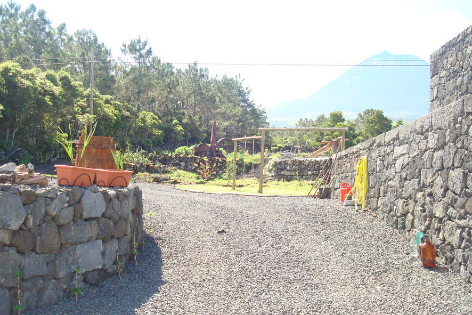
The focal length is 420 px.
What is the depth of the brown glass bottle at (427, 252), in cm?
507.0
